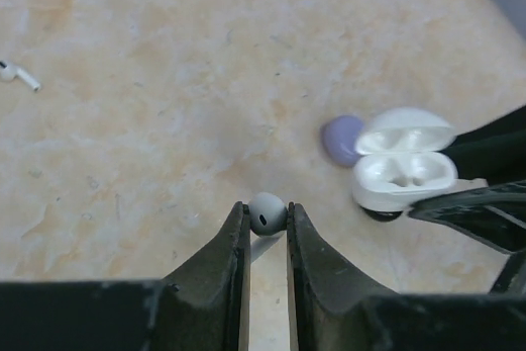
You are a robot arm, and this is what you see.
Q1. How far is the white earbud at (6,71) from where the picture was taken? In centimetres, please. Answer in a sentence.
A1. Relative to the camera, the white earbud at (6,71) sits at a depth of 28.5 cm.

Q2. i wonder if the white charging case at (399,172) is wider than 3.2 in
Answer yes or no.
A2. no

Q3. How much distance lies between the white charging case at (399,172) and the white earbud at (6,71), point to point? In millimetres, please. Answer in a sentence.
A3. The straight-line distance between the white charging case at (399,172) and the white earbud at (6,71) is 281 mm.

